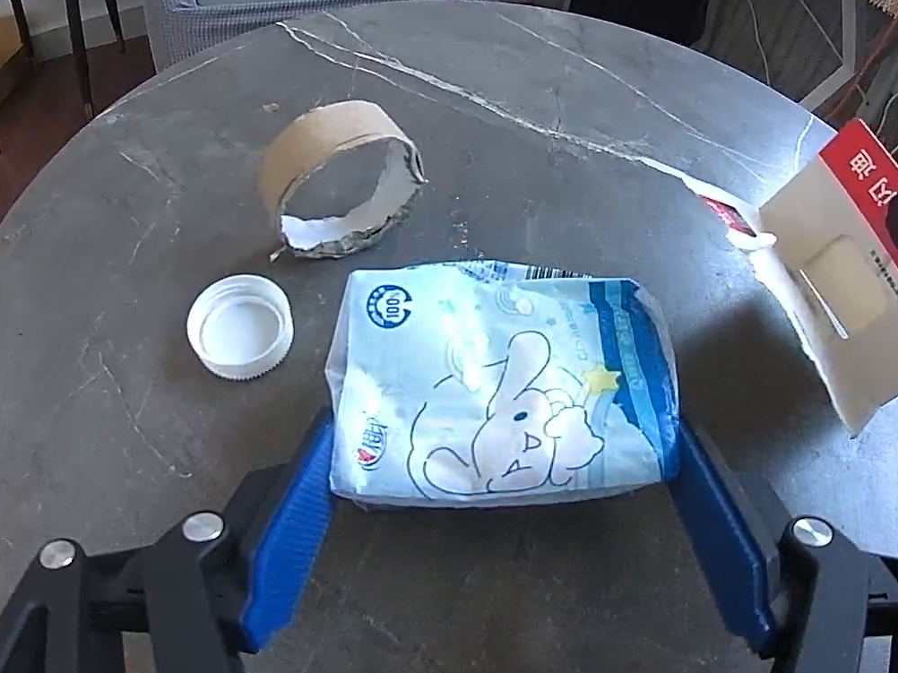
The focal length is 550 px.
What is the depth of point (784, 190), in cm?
15.7
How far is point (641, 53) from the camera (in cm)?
32.0
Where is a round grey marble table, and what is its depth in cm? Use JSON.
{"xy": [510, 96], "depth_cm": 25.6}
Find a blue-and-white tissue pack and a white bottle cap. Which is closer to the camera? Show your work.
Blue-and-white tissue pack: at (500, 383), depth ~ 11.4 cm
White bottle cap: at (240, 327), depth ~ 14.5 cm
Depths: 11.4 < 14.5
Answer: blue-and-white tissue pack
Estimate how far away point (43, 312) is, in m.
0.137
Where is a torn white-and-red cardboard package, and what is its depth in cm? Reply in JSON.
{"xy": [868, 283], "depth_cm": 13.5}
